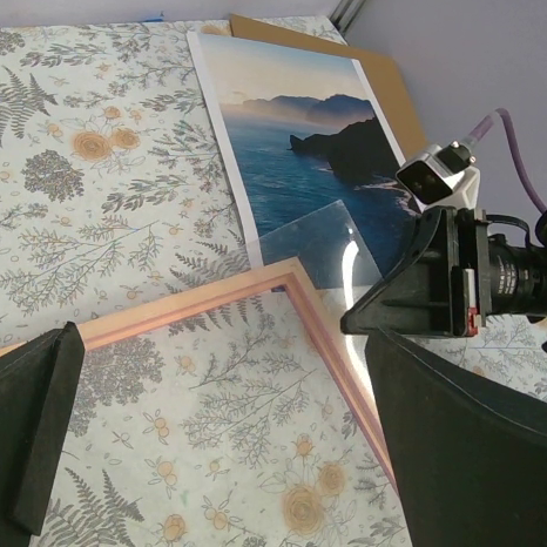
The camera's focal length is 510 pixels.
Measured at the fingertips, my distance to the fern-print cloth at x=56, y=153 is 427 mm.
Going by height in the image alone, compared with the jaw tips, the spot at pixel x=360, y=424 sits lower.
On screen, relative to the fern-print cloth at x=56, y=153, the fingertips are lower.
